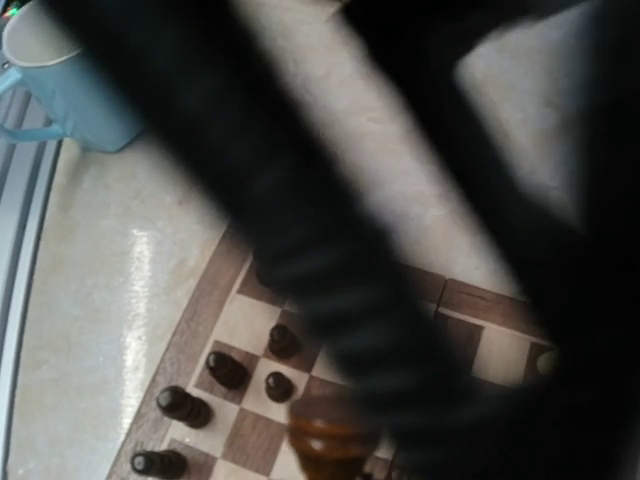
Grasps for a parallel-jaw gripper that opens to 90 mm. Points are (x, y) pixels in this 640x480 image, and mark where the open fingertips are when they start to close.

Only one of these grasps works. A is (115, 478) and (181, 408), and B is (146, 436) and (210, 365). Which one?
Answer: B

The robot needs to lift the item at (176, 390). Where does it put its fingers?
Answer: [[168, 441], [202, 377]]

